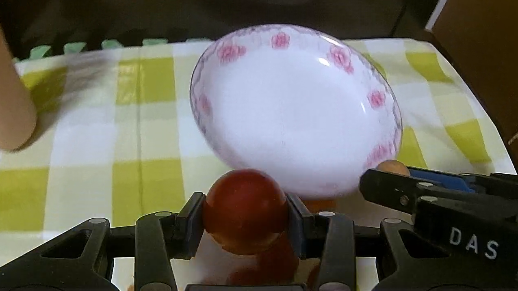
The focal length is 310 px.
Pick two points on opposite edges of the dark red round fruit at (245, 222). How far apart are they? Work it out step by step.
Real size ≈ 4.0 cm
Edges: (245, 169), (245, 255)
Size in pixels = 255 - 169 = 86 px
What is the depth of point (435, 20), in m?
0.808
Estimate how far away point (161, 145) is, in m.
0.243
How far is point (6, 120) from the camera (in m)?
0.184
